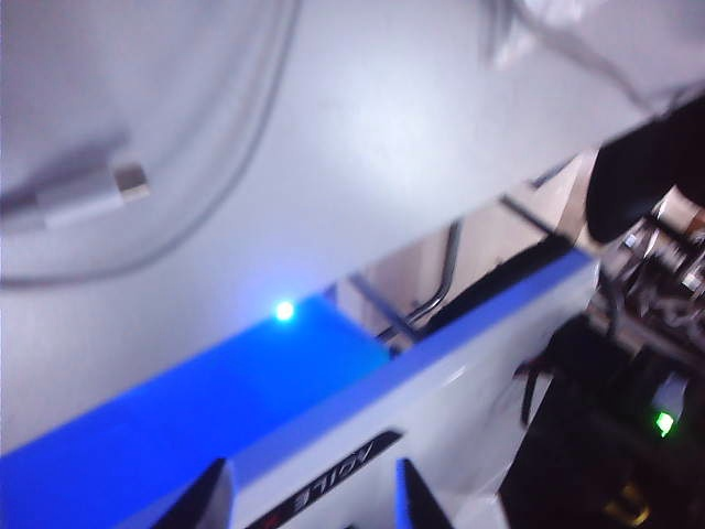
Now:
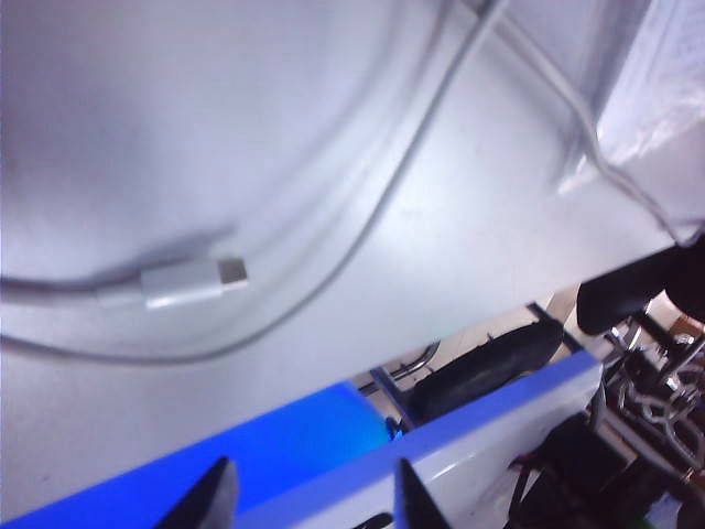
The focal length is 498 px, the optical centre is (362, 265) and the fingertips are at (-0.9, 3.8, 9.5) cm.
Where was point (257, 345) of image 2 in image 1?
[177, 254]
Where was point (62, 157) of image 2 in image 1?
out of view
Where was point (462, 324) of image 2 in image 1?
[430, 223]
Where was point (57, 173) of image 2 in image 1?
out of view
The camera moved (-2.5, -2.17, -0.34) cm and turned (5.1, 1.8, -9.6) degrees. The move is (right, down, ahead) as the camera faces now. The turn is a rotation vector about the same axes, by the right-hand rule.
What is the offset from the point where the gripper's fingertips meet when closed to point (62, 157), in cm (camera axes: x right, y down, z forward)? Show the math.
Match in image 1: out of view, so can't triangulate
Depth by eye ≈ 9.7 cm
Right of the camera = (x − centre x) × depth ÷ focal length = (62 − 362) × 9.7 ÷ 498 = -5.8 cm
Down from the camera = (y − centre y) × depth ÷ focal length = (157 − 265) × 9.7 ÷ 498 = -2.1 cm
From the fingertips = (right, down, depth) − fingertips = (-5.8, -2.1, 9.7) − (-0.9, 3.8, 9.5) = (-4.9, -5.9, 0.2) cm
Between the fingers? no
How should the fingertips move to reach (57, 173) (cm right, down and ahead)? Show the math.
Match in image 1: out of view, so can't triangulate
Depth by eye ≈ 9.9 cm
Right of the camera = (x − centre x) × depth ÷ focal length = (57 − 362) × 9.9 ÷ 498 = -6.1 cm
Down from the camera = (y − centre y) × depth ÷ focal length = (173 − 265) × 9.9 ÷ 498 = -1.8 cm
From the fingertips = (right, down, depth) − fingertips = (-6.1, -1.8, 9.9) − (-0.9, 3.8, 9.5) = (-5.2, -5.6, 0.4) cm
Between the fingers? no
